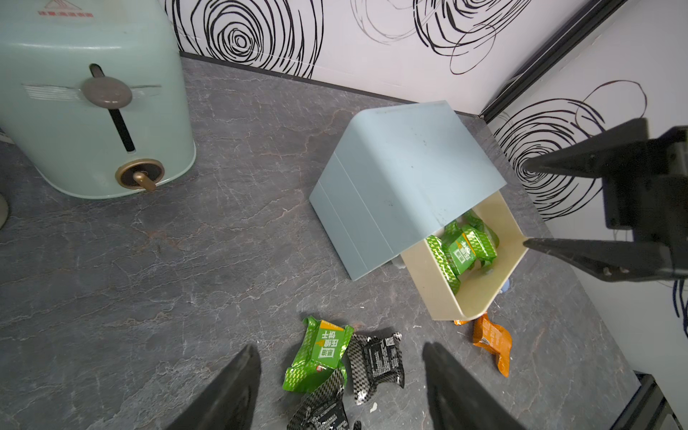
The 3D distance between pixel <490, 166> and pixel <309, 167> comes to 256 mm.
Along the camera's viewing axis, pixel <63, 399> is 190 mm out.
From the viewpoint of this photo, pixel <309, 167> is 392 mm away.
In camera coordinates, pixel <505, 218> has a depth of 317 mm.
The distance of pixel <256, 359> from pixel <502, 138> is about 936 mm.
